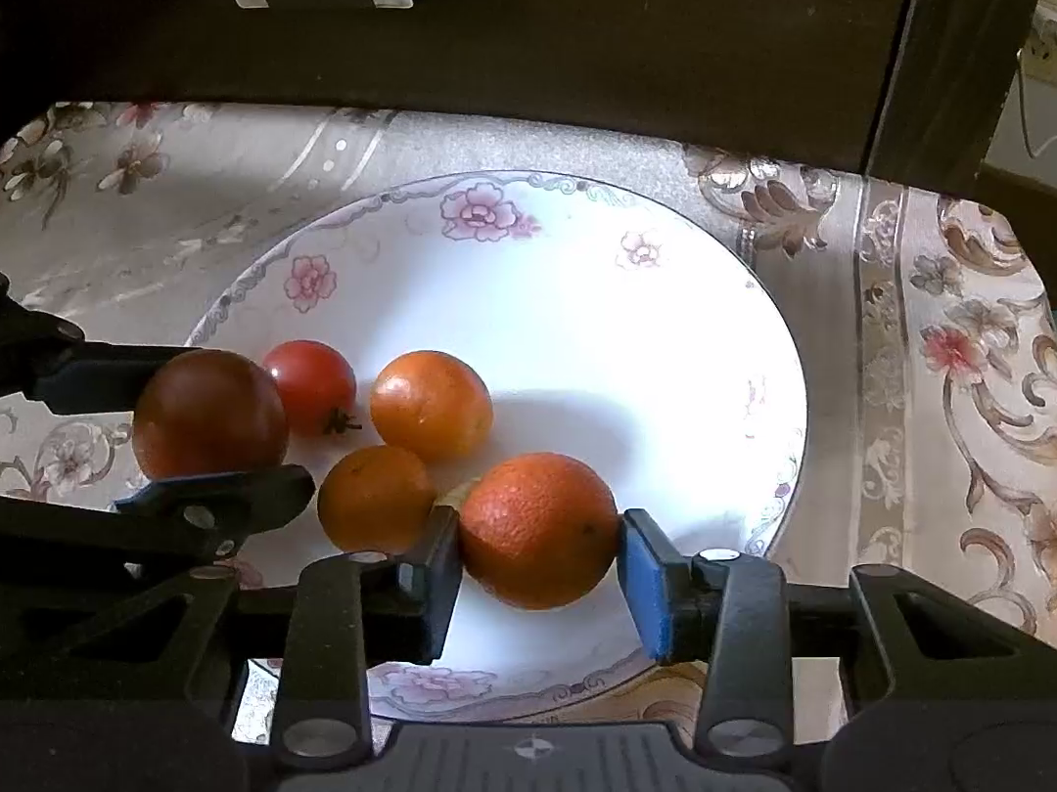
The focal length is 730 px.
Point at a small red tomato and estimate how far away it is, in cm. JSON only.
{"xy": [308, 386], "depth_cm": 20.3}
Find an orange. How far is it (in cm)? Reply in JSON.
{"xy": [539, 529], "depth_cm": 13.4}
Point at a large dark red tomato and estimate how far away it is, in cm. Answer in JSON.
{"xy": [210, 413], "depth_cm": 16.2}
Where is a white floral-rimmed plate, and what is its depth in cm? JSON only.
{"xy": [632, 296], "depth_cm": 23.3}
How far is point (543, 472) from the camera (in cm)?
14.1
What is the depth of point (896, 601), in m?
0.077
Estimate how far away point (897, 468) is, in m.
0.202
